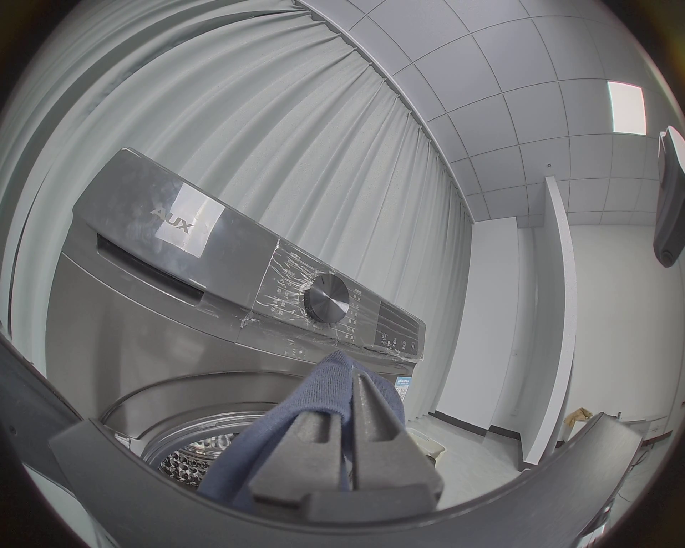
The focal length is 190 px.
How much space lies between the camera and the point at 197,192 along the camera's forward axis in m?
0.146

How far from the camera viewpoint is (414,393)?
1.477 m

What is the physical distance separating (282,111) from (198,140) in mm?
450

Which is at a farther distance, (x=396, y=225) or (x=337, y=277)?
(x=396, y=225)

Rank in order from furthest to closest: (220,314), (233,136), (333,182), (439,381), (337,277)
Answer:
(439,381)
(333,182)
(233,136)
(337,277)
(220,314)

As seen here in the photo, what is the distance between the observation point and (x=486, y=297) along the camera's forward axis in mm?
2086

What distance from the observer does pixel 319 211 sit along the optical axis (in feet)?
2.834

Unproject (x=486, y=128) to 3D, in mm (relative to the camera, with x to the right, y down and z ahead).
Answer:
(1547, -1549, 1344)

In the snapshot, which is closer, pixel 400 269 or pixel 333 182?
pixel 333 182

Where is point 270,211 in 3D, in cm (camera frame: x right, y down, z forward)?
(-31.3, -26.9, 76.3)

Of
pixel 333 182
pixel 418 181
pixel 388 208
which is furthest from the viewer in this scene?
pixel 418 181

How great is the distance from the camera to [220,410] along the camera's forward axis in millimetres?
156

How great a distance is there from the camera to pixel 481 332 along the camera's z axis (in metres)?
1.952

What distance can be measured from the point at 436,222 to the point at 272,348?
1.841 m

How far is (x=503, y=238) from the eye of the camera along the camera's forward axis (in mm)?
2215

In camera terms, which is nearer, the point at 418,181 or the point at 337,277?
the point at 337,277

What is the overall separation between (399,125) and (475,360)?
2.704 meters

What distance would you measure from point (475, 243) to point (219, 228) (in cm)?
322.1

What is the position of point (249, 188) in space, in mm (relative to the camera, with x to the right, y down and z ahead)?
(-367, -336, 657)

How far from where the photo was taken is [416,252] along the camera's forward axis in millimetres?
1373

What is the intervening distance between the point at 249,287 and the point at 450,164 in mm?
2690

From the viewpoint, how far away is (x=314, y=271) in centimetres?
22.6

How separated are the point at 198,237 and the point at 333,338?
0.186 m
